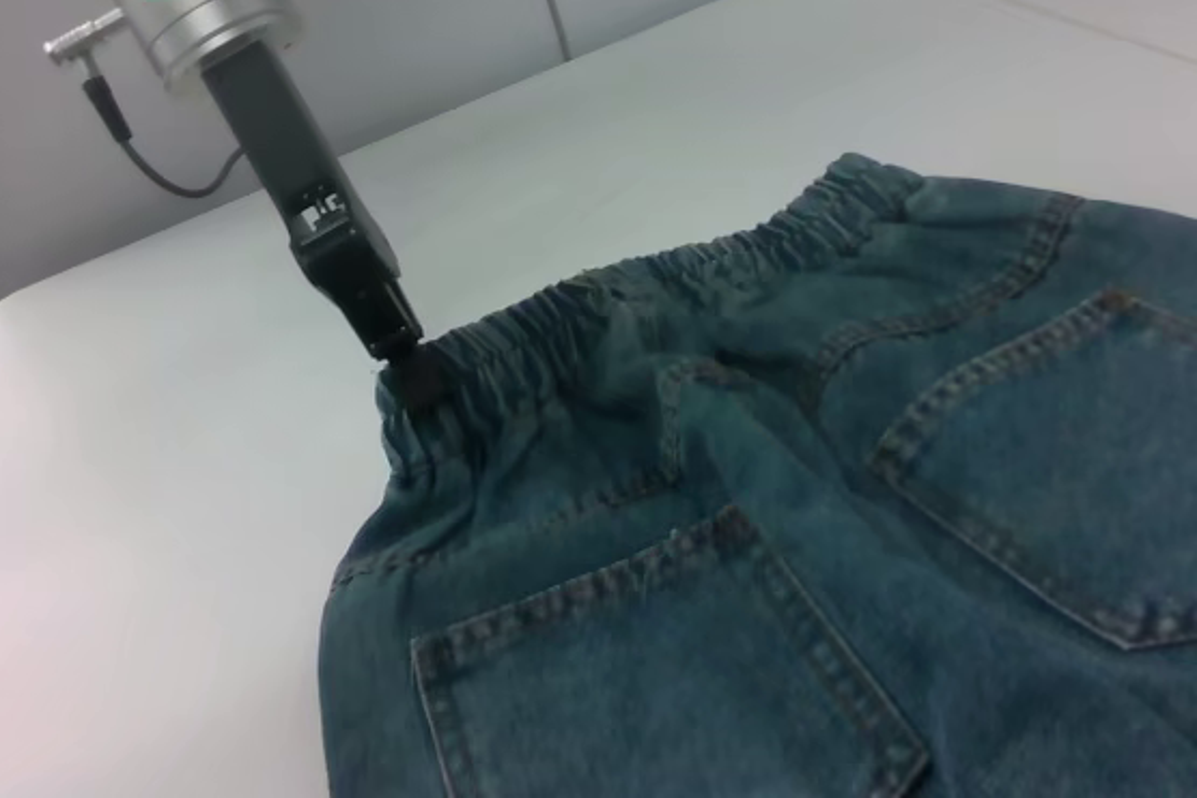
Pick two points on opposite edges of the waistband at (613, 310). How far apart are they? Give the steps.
True size: about 23.3 cm
Opposite edges: (384, 431), (891, 165)
Size in the image = sqrt((891 - 384)^2 + (431 - 165)^2) = 573 px
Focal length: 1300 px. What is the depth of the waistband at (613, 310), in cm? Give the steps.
Depth = focal length * true size / size in the image = 1300 * 23.3 / 573 = 52.9 cm
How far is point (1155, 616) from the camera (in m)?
0.34
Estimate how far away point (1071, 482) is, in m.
0.39
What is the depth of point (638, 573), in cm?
40.6
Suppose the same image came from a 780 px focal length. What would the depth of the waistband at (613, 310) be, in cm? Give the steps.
Depth = focal length * true size / size in the image = 780 * 23.3 / 573 = 31.7 cm
